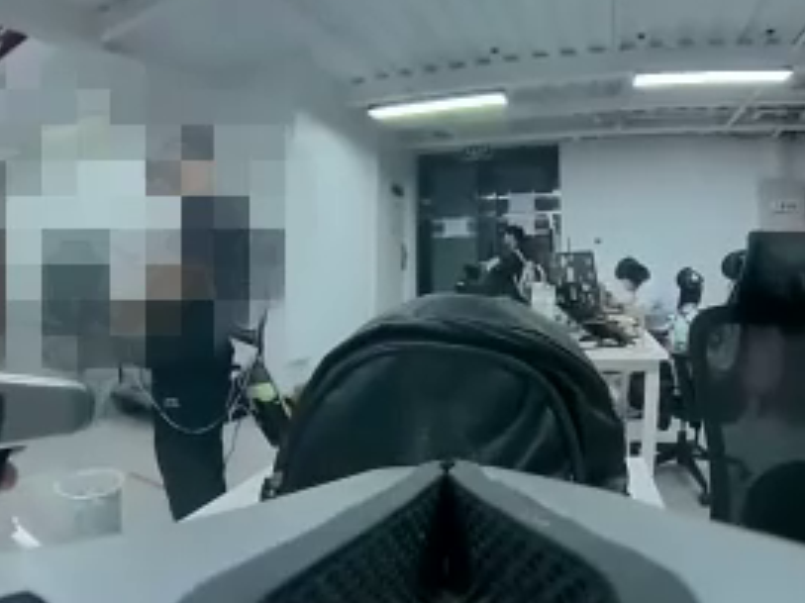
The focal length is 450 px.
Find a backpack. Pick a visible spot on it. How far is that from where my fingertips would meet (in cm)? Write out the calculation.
Where the fingertips would meet: at (421, 460), depth ~ 10.7 cm
Backpack: at (441, 384), depth ~ 34.4 cm
Forward = object depth - fingertip depth = 34.4 - 10.7 = 23.7 cm
Right of the fingertips ~ 0.1 cm
Down from the fingertips ~ 5.3 cm
Total distance = sqrt(forward**2 + right**2 + down**2) = sqrt(23.7**2 + 0.1**2 + 5.3**2) = 24.3 cm
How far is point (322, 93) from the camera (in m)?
3.826
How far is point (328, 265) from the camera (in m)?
3.902
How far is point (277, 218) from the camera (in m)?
3.407
